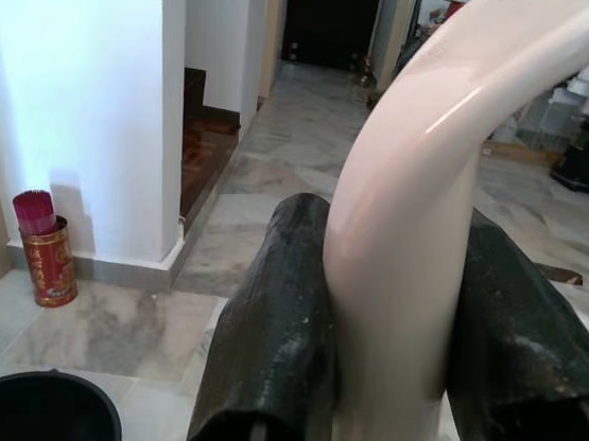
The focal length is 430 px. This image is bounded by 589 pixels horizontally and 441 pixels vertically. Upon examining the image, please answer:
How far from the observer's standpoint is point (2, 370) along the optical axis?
3.179 ft

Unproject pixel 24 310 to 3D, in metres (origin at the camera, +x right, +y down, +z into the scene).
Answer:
(-0.686, 0.228, 1.118)

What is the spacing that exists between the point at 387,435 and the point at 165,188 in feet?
3.624

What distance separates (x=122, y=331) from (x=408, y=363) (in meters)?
1.162

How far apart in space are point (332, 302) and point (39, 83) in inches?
45.19

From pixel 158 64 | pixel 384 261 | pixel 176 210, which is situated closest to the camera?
pixel 384 261

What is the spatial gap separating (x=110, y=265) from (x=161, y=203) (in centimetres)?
25.6

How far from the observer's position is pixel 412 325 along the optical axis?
0.203 feet

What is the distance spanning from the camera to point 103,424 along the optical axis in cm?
68.5

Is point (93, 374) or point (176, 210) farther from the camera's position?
point (176, 210)

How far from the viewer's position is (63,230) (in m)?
1.066

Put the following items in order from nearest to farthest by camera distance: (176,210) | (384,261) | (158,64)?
(384,261)
(158,64)
(176,210)

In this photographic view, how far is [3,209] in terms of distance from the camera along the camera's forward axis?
1.156m

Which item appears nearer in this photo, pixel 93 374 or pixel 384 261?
pixel 384 261

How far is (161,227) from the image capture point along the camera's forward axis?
1152 millimetres

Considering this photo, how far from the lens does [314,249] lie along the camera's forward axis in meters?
0.068

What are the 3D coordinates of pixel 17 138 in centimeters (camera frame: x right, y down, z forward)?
(-67.7, -20.2, 105.9)

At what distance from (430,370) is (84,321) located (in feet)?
3.958

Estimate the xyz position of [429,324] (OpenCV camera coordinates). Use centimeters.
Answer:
(2.0, 1.5, 6.3)

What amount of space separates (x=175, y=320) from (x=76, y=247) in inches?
13.59

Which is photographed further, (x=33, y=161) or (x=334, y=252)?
(x=33, y=161)

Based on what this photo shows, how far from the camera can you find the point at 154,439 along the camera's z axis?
0.890 metres

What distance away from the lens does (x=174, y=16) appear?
953 mm
